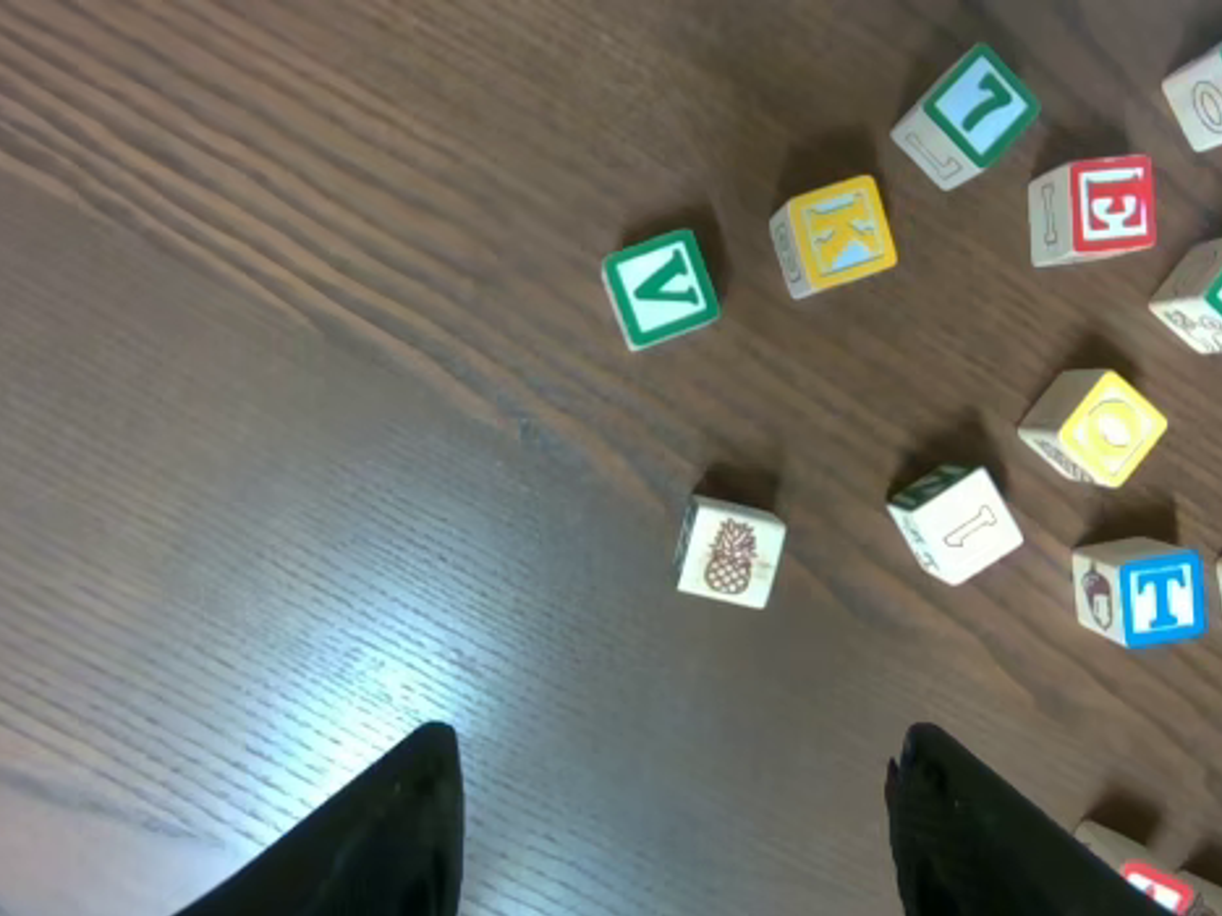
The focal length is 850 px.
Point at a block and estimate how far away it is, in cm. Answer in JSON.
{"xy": [974, 108], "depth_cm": 27.3}
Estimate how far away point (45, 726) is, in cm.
29.7
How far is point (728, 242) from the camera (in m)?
0.30
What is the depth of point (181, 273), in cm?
28.6
